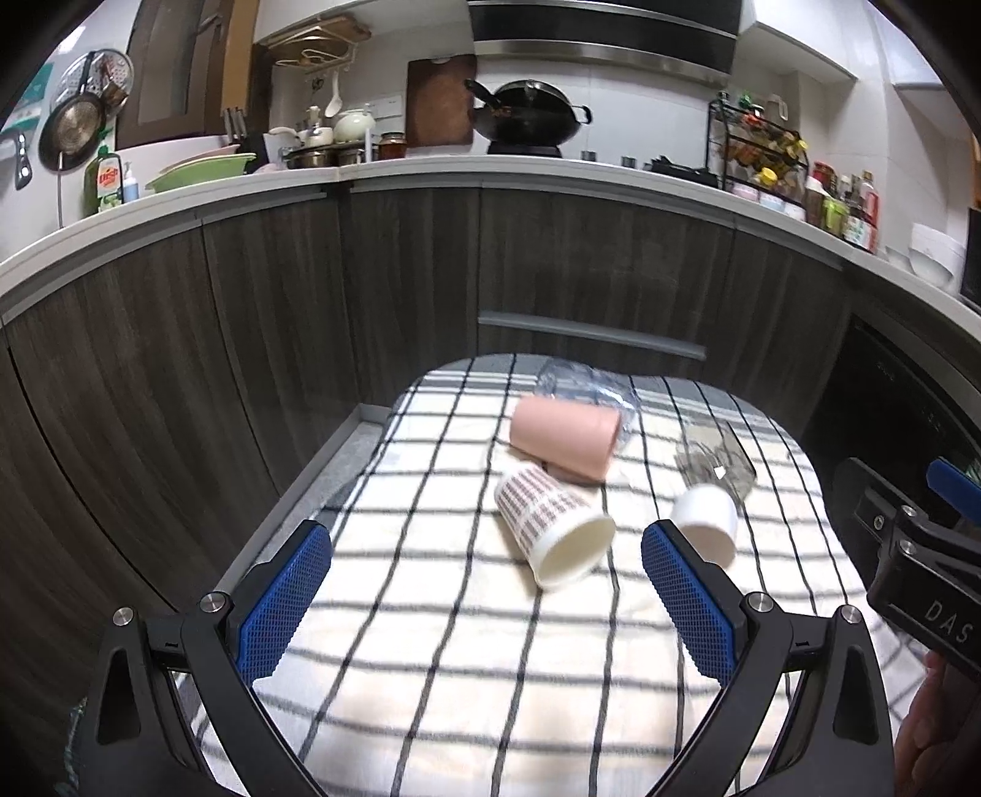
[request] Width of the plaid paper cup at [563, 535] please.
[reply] 2.4 in
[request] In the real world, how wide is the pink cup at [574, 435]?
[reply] 2.6 in
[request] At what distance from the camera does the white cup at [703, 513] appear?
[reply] 10.2 in
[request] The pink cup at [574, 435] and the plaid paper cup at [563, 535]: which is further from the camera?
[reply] the pink cup
